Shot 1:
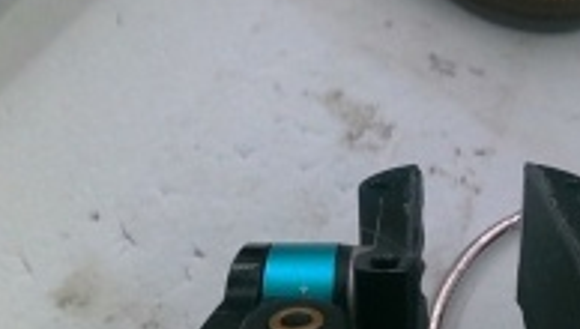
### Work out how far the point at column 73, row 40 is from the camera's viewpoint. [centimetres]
About 18.8 cm.

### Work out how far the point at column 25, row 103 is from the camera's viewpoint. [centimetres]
It's 17.6 cm away.

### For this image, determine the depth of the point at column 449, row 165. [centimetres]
Around 15.8 cm.

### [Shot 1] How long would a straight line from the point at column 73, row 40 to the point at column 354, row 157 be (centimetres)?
8.3 cm or so.

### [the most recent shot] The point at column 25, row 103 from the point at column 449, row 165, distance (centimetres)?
Around 10.6 cm.

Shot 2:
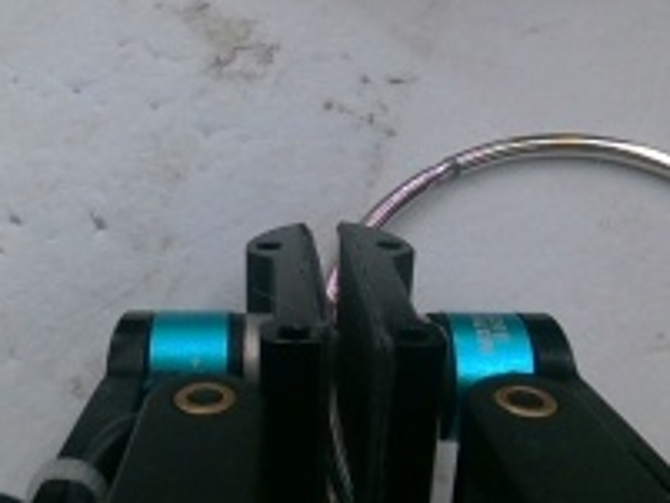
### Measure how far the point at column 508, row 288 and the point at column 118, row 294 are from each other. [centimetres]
Looks like 6.3 cm.

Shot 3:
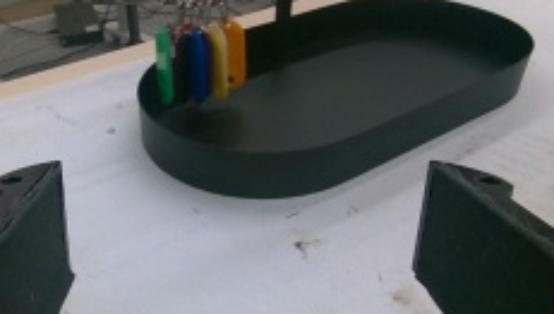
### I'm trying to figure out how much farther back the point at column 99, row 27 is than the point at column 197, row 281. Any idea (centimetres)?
Something like 186.4 cm.

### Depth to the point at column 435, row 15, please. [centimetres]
Maybe 46.2 cm.

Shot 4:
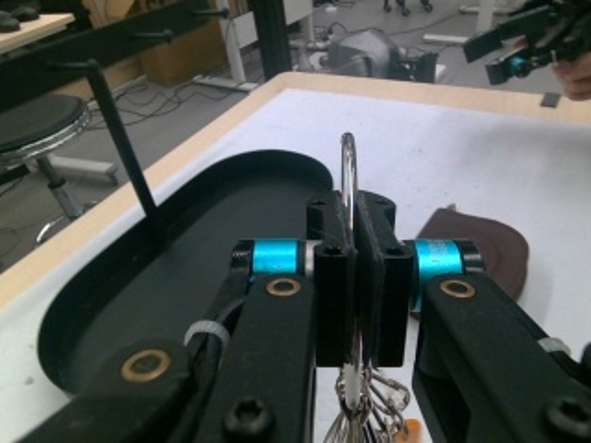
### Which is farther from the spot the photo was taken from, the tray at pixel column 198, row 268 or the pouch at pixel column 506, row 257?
The tray sits farther back.

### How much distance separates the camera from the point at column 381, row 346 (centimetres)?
Its depth is about 8.4 cm.

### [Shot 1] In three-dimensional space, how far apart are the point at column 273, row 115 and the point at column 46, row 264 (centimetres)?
approx 6.2 cm

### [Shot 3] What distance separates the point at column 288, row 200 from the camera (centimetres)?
It's 28.2 cm away.

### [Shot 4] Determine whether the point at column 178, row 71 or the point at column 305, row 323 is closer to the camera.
The point at column 305, row 323 is closer.

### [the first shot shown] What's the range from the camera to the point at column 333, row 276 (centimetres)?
8.4 cm from the camera.

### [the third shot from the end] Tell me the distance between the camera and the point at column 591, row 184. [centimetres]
13.1 cm.

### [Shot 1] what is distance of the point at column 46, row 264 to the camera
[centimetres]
Roughly 15.0 cm.

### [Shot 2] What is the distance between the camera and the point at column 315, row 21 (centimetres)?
Approximately 14.2 cm.

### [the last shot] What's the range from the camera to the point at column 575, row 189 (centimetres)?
It's roughly 37.8 cm from the lens.

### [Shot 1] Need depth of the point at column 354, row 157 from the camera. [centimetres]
It's roughly 16.1 cm from the lens.

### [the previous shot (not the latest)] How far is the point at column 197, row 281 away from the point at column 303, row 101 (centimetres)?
Approximately 17.7 cm.

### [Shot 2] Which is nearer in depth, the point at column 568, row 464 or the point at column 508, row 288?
That would be the point at column 568, row 464.

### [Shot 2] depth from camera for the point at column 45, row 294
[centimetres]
It's about 11.2 cm away.

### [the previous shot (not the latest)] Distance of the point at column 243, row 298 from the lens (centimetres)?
Close to 22.4 cm.

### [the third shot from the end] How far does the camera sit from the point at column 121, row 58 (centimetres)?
It's roughly 13.3 cm from the lens.

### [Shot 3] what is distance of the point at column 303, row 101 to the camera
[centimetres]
It's roughly 37.1 cm from the lens.

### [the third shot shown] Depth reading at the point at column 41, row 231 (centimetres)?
I'd say 8.4 cm.

